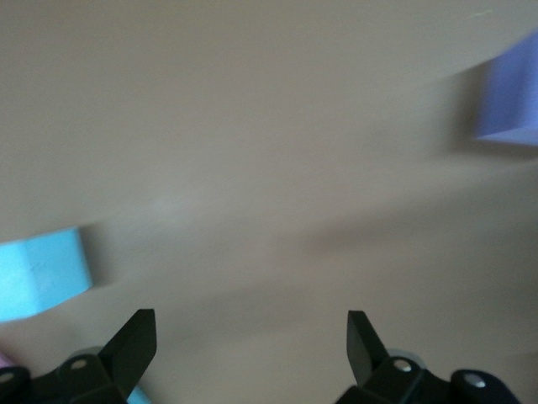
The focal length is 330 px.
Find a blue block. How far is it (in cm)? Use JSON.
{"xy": [44, 268], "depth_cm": 27.0}
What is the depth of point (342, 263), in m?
0.28
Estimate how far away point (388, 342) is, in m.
0.28
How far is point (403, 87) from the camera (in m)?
0.25
